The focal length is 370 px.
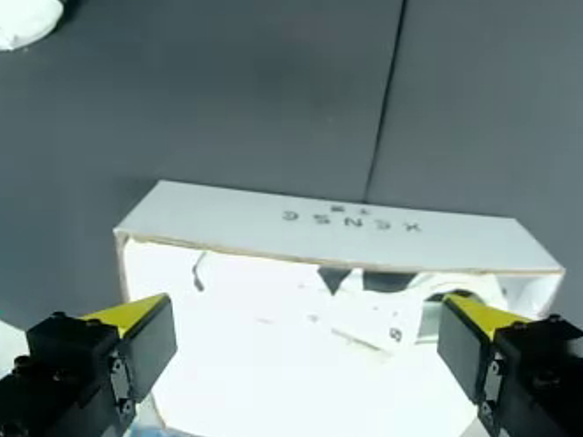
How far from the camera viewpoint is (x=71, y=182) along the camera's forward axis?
1.171 feet

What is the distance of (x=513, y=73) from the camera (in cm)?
28.3

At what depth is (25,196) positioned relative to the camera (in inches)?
14.56

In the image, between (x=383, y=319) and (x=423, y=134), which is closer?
(x=383, y=319)

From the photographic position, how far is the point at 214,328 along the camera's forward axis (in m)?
0.304

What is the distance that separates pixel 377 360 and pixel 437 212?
0.507 feet

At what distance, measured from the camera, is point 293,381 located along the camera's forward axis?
331 millimetres

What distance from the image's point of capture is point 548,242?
0.363 meters

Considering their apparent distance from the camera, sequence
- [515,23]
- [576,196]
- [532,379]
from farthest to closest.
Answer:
[576,196]
[515,23]
[532,379]

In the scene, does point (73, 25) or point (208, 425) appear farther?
point (208, 425)

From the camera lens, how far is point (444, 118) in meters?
0.308

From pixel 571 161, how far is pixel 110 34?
0.491 m

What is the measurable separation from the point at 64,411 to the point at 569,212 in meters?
0.466

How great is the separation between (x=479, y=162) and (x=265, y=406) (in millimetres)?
325

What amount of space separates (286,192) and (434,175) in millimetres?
142

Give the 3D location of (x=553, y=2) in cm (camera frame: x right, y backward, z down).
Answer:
(25.4, -24.7, -19.9)

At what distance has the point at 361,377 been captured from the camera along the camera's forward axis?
32.6 centimetres

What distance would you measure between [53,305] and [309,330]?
0.384m

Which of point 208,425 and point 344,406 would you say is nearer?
point 344,406

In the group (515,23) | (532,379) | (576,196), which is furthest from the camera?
(576,196)

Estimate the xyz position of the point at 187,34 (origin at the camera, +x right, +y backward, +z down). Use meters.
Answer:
(-0.093, -0.286, -0.157)

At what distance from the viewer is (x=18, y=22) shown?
231mm

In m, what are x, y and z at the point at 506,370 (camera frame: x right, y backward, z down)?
(0.048, -0.070, 0.037)
